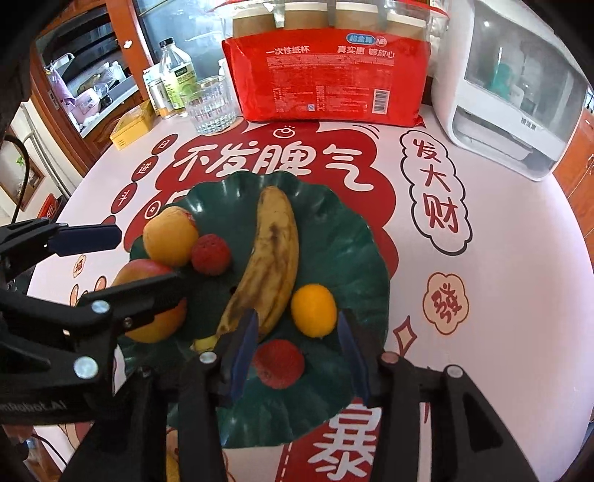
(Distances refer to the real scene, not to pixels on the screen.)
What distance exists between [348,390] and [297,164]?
23.7cm

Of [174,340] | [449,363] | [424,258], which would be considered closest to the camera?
[449,363]

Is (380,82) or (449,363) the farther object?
(380,82)

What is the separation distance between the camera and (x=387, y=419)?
5.1cm

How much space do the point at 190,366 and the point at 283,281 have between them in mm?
89

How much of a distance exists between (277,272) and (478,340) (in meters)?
0.18

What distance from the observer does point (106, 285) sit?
7.96 inches

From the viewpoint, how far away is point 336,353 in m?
0.14

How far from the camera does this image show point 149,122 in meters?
0.39

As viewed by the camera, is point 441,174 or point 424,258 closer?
point 424,258

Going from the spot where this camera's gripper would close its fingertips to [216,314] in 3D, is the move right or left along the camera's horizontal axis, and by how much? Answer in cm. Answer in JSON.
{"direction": "left", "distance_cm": 6.6}

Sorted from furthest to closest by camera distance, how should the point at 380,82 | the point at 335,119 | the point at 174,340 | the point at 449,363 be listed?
the point at 335,119
the point at 380,82
the point at 174,340
the point at 449,363

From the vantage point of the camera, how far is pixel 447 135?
0.26m

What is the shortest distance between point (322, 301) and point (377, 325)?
0.04m

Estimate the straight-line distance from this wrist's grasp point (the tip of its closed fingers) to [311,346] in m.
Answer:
0.04

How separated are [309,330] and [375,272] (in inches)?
2.42

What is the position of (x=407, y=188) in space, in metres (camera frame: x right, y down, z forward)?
(0.121, -0.074, 0.223)

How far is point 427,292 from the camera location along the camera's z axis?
0.17 meters

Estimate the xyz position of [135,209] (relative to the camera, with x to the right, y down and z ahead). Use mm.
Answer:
(-229, -64, 256)

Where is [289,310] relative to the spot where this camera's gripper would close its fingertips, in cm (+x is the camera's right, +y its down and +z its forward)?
(-0.7, 0.4, 3.1)

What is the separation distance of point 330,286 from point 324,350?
0.158 ft

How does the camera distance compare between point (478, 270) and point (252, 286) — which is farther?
point (478, 270)

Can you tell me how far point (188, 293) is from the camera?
18.0 centimetres

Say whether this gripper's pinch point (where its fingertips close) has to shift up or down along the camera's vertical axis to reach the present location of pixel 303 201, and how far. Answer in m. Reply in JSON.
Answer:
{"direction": "up", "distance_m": 0.083}

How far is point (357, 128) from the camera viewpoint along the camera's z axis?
28.7 cm

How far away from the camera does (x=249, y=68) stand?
0.732ft

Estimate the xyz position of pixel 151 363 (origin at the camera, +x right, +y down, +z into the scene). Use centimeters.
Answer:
(-12.3, 9.1, 14.5)
